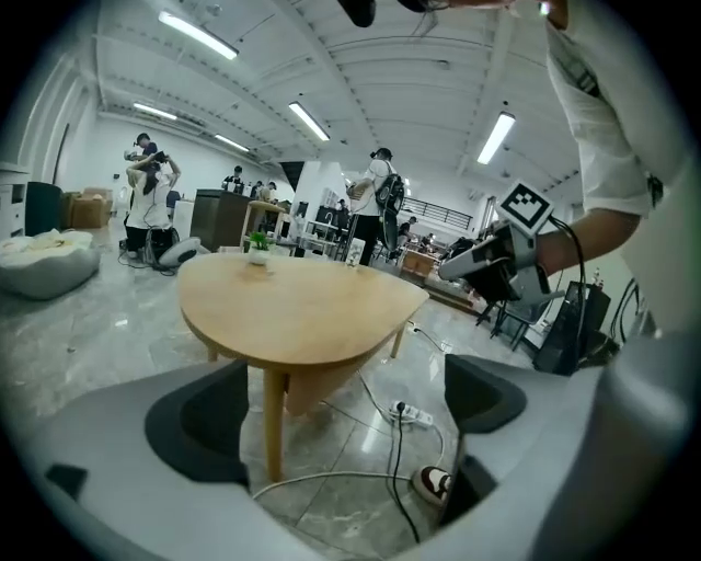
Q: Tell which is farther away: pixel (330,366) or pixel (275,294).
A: Pixel (275,294), I'd say.
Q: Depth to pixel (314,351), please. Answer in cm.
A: The depth is 17.9 cm.
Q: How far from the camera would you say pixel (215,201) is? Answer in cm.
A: It's 126.0 cm away.
